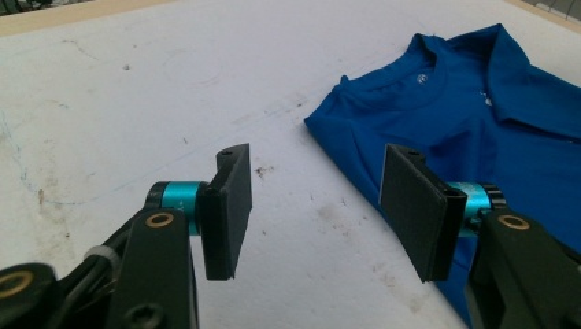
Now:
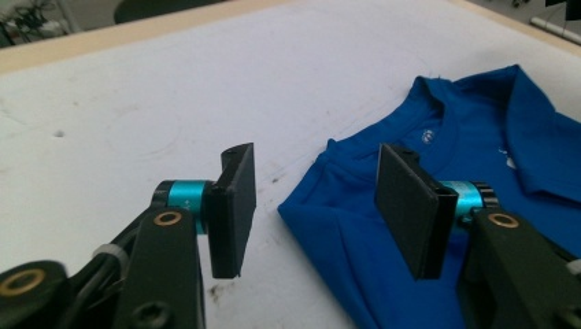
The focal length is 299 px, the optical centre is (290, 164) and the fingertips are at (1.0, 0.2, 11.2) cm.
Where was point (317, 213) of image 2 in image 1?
[334, 121]
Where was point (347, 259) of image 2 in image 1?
[357, 151]
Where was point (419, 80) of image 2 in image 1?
[417, 36]
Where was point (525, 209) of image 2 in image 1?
[495, 134]
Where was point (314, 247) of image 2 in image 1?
[332, 143]
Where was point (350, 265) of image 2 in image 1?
[359, 155]
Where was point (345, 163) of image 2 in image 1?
[356, 92]
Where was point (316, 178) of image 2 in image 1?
[332, 102]
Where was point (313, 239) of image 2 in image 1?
[331, 138]
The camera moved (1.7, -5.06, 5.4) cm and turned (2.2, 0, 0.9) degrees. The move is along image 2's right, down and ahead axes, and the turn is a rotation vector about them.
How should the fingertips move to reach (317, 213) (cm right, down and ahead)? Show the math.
Match in image 1: (334, 121)
Lens distortion: small
Corrected for the turn = (334, 121) rotated by (-2.2, 0, -0.9) degrees = (333, 132)
Disparity in y = 132 - 213 = -81 px
Pixels from centre = 132 - 164 = -32 px
Depth = (focal length × move down - pixels from centre × move ahead) / disparity = (299 × (-5.06) - (-32) × 5.4) / (-81) = (-1512.94 - (-172.8)) / (-81) = -1340.14 / (-81) = 16.5 cm
Right of the camera = (x - centre x) × depth / focal length = (317 - 290) × 16.5 / 299 = 1.5 cm
Down from the camera = (y - centre y) × depth / focal length = (213 - 164) × 16.5 / 299 = 2.7 cm
From the fingertips = (right, down, depth) - fingertips = (1.5, 2.7, 16.5) - (1.0, 0.2, 11.2) = (0.5, 2.5, 5.3) cm
Would the fingertips close on that exact spot? no
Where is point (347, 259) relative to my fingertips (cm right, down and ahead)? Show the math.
Match in image 1: (357, 151)
Lens distortion: small
Corrected for the turn = (357, 151) rotated by (-2.2, 0, -0.9) degrees = (357, 161)
Disparity in y = 161 - 259 = -98 px
Pixels from centre = 161 - 164 = -3 px
Depth = (focal length × move down - pixels from centre × move ahead) / disparity = (299 × (-5.06) - (-3) × 5.4) / (-98) = (-1512.94 - (-16.2)) / (-98) = -1496.74 / (-98) = 15.3 cm
Right of the camera = (x - centre x) × depth / focal length = (347 - 290) × 15.3 / 299 = 2.9 cm
Down from the camera = (y - centre y) × depth / focal length = (259 - 164) × 15.3 / 299 = 4.9 cm
From the fingertips = (right, down, depth) - fingertips = (2.9, 4.9, 15.3) - (1.0, 0.2, 11.2) = (1.9, 4.7, 4.1) cm
Would the fingertips close on that exact spot? no
